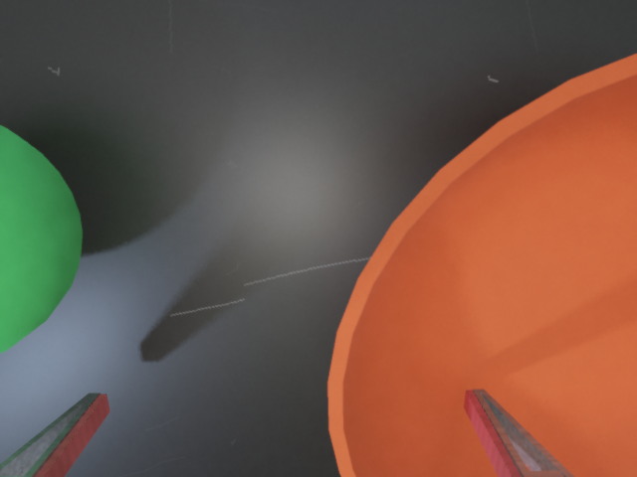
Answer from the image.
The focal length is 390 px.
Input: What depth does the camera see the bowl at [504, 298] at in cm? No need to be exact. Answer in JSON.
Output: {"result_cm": 11}
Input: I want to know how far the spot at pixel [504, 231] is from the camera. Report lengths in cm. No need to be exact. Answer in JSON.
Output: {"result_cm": 11}
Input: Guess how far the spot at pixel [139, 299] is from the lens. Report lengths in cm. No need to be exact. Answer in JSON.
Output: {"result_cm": 12}
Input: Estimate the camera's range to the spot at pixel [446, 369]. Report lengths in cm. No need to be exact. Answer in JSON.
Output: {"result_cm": 12}
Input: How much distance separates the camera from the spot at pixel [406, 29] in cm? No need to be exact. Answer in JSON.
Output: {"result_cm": 10}
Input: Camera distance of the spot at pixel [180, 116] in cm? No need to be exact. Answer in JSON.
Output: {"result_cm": 10}
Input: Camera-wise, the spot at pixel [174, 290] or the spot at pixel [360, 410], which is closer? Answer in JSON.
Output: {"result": "spot at pixel [360, 410]"}
